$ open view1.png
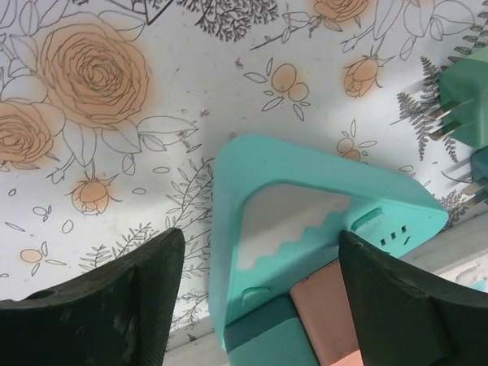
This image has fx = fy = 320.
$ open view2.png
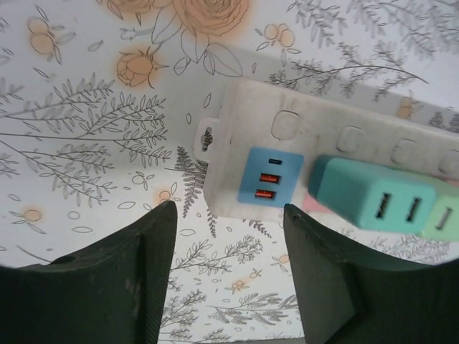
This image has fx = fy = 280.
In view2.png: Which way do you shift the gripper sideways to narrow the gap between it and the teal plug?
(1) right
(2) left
1
